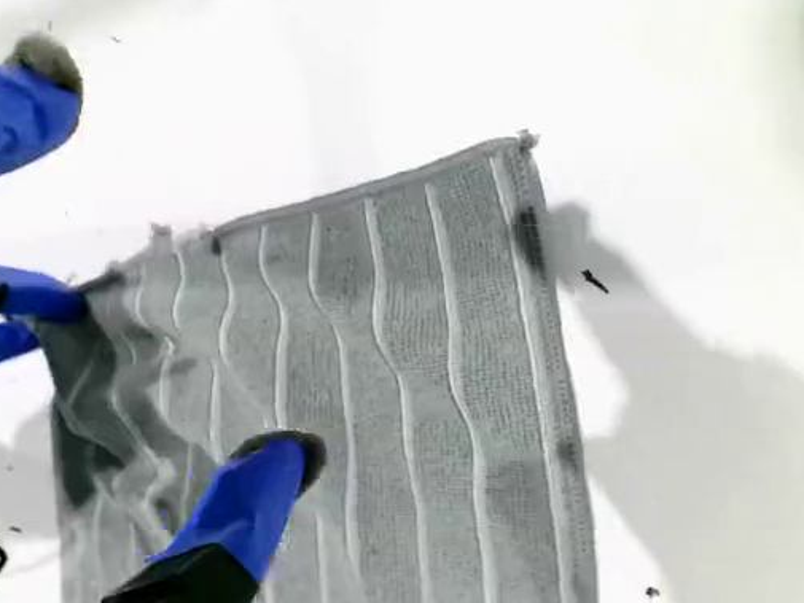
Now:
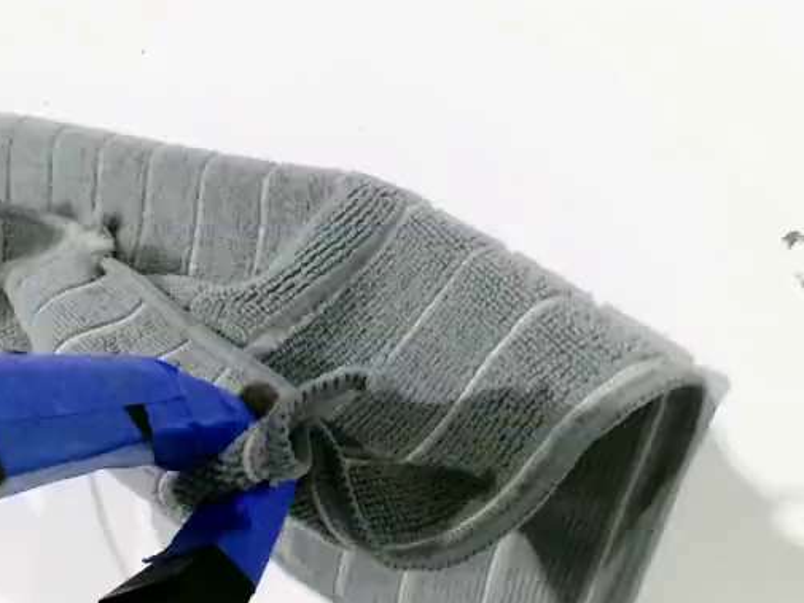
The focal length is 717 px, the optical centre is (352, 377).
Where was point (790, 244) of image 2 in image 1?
[654, 599]
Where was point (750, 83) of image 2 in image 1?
[590, 486]
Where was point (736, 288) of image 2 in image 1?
out of view
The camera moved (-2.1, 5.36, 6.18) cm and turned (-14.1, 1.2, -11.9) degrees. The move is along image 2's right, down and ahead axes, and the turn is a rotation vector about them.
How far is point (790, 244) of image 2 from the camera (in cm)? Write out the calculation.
Same point in image 1: (654, 599)
Lens distortion: small
Corrected for the turn = (654, 599) rotated by (14.1, -1.2, 11.9) degrees = (590, 468)
Disparity in y = 468 − 244 = 224 px
Pixels from centre = 468 − 377 = 91 px
Depth = (focal length × move down − pixels from centre × move ahead) ÷ disparity = (717 × 5.36 − 91 × 6.18) ÷ 224 = (3843.12 − 562.38) ÷ 224 = 3280.74 ÷ 224 = 14.6 cm
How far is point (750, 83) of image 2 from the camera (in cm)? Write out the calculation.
Same point in image 1: (590, 486)
Lens distortion: small
Corrected for the turn = (590, 486) rotated by (14.1, -1.2, 11.9) degrees = (561, 354)
Disparity in y = 354 − 83 = 271 px
Pixels from centre = 354 − 377 = -23 px
Depth = (focal length × move down − pixels from centre × move ahead) ÷ disparity = (717 × 5.36 − (-23) × 6.18) ÷ 271 = (3843.12 − (-142.14)) ÷ 271 = 3985.26 ÷ 271 = 14.7 cm
